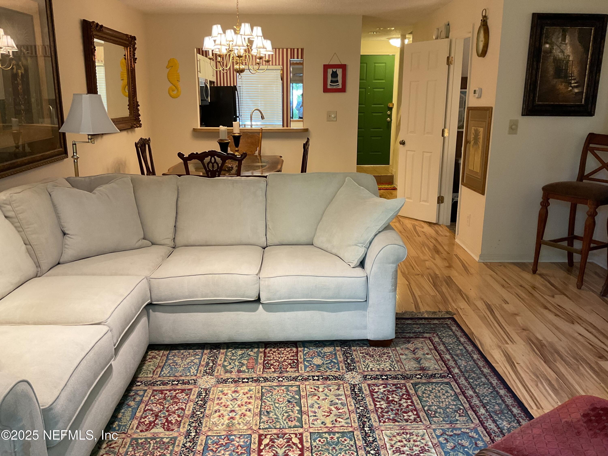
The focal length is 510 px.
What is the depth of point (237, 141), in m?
5.654
